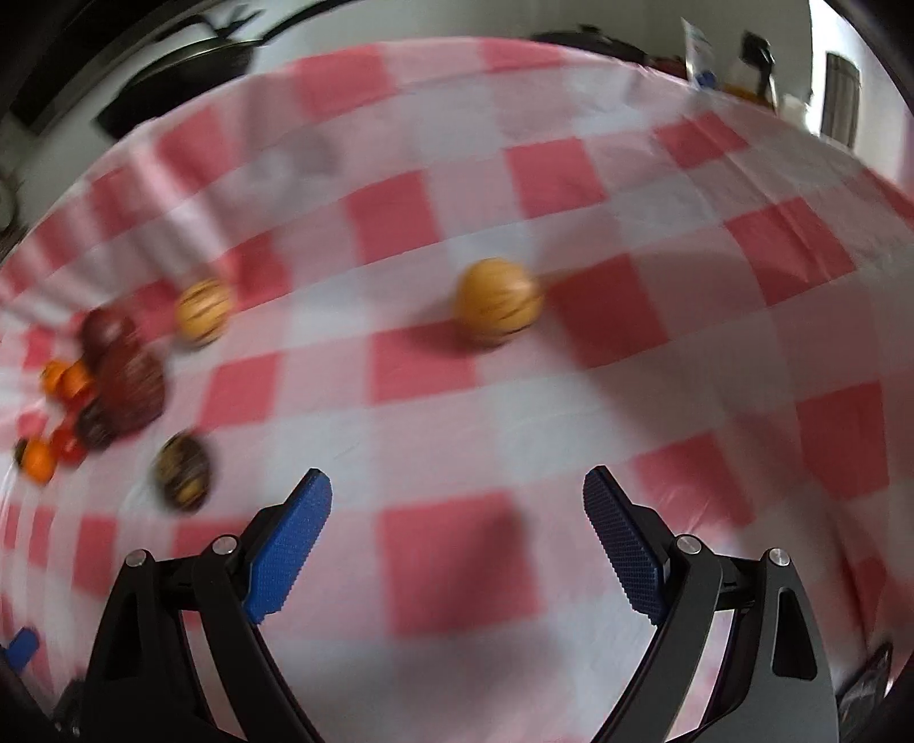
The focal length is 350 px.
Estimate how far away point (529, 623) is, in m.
0.112
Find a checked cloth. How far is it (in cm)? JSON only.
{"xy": [457, 572], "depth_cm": 12.7}
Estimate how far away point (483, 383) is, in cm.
19.1
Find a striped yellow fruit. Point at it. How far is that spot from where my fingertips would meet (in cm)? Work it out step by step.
Where the fingertips would meet: pixel (460, 476), depth ~ 12.9 cm
Striped yellow fruit: pixel (498, 302), depth ~ 18.1 cm
Forward = object depth - fingertip depth = 18.1 - 12.9 = 5.2 cm
Right of the fingertips ~ 2.0 cm
Down from the fingertips ~ -7.7 cm
Straight-line distance = sqrt(forward**2 + right**2 + down**2) = sqrt(5.2**2 + 2.0**2 + (-7.7)**2) = 9.5 cm
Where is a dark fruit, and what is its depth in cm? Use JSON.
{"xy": [183, 472], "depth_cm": 13.2}
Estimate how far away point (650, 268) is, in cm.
16.9
